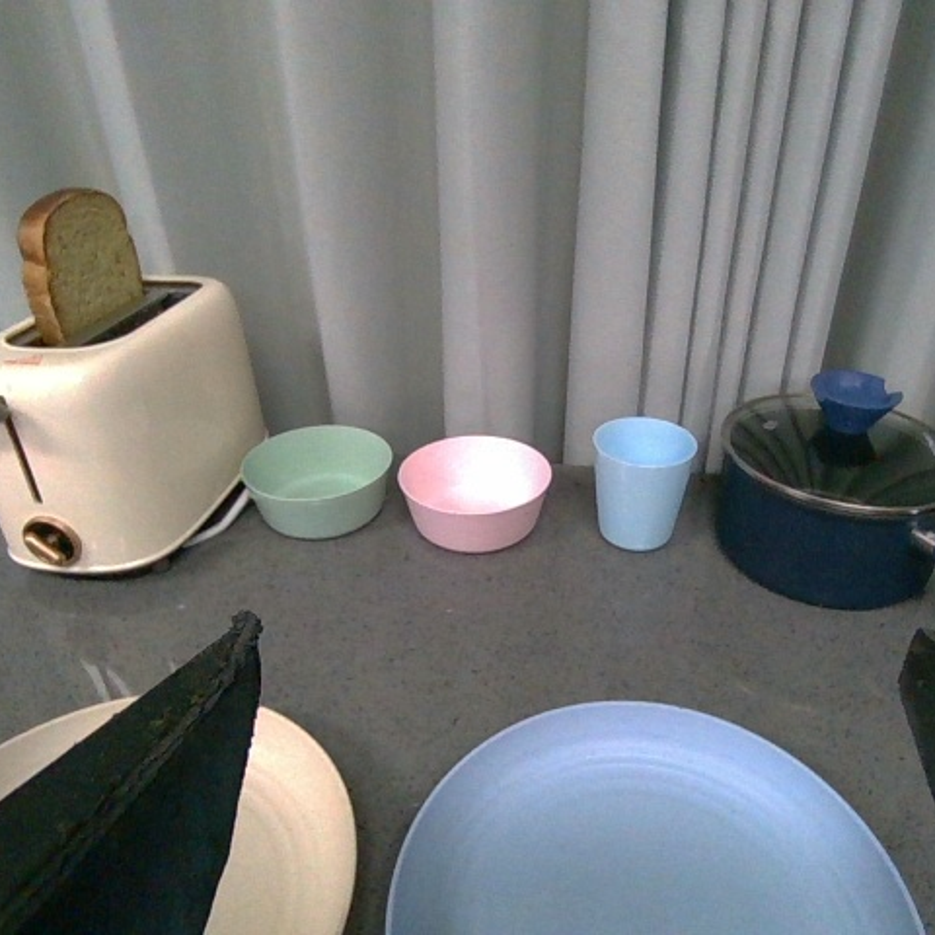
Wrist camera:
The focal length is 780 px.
gap fingertips the light blue plate located at [608, 817] ... 32.7 cm
left/right shift for the cream plate located at [287, 881] ... left by 11.0 cm
the cream plate located at [287, 881] ahead of fingertips along the tool axis ... 13.4 cm
vertical aim offset for the cream plate located at [287, 881], gripper frame ... down by 26.4 cm
